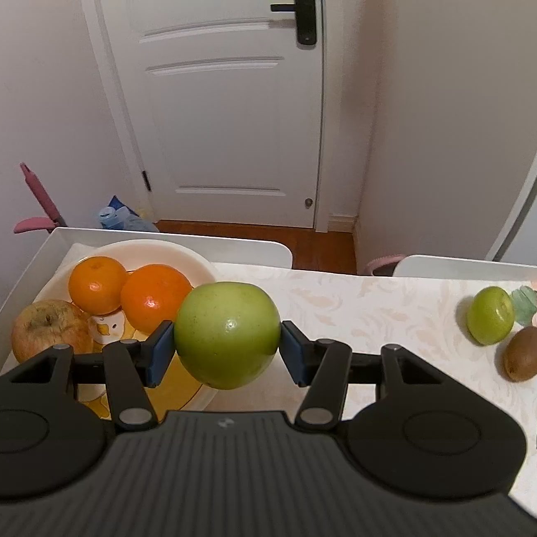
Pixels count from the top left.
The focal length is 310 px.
### Which way must the green fruit at [485, 312] move to reach the green apple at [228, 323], left or right?
left

### From the camera's viewpoint, does the green fruit at [485, 312] sit closer or farther than the green apple?
farther

### If the gripper fingers can only open to 1 inch, is the green apple narrow enough to fit between them?
no

